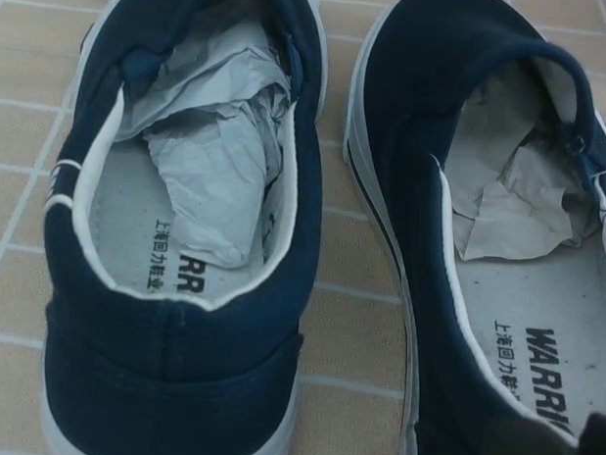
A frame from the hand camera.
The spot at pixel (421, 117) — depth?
It's 267 millimetres away.
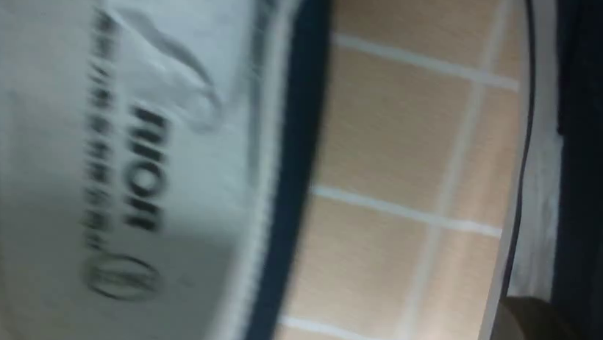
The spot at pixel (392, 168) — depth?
It's 178 millimetres away.
